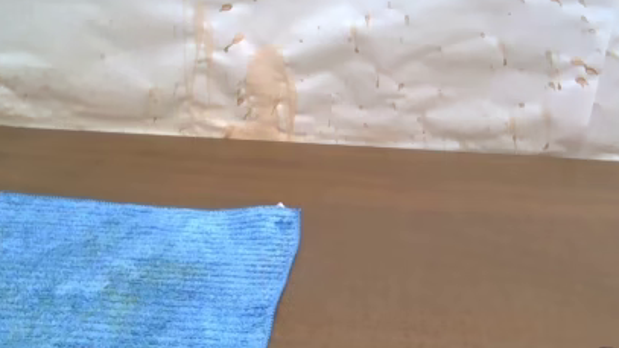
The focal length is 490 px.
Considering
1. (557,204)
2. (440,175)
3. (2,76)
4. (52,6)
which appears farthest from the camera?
(2,76)

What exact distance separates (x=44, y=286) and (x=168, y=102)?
1.032 feet

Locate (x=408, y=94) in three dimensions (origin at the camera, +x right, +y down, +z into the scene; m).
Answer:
(0.121, -0.095, 0.599)

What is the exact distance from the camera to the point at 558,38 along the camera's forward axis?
553mm

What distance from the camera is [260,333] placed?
0.334 meters

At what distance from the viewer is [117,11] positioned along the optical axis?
59.6 cm

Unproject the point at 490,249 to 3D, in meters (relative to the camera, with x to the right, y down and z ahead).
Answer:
(0.161, 0.067, 0.426)

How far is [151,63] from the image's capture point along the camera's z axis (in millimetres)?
618

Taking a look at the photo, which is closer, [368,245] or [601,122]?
[368,245]

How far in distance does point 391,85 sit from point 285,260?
0.286 meters

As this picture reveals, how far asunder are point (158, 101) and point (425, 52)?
0.334 m

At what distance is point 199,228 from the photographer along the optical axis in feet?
1.468

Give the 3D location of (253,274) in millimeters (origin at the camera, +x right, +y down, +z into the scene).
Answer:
(-44, 80, 391)

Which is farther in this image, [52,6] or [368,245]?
[52,6]

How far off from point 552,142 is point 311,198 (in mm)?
322

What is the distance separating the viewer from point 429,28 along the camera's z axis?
1.857 feet

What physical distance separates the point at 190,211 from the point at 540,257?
1.055 feet

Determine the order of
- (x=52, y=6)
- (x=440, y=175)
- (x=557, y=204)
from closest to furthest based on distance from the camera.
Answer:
(x=557, y=204) < (x=440, y=175) < (x=52, y=6)

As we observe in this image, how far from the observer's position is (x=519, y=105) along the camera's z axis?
0.588 metres

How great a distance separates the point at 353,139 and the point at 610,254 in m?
0.319

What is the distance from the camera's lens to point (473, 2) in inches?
21.63

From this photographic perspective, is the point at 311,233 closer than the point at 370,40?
Yes

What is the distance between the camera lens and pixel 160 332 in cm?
33.3
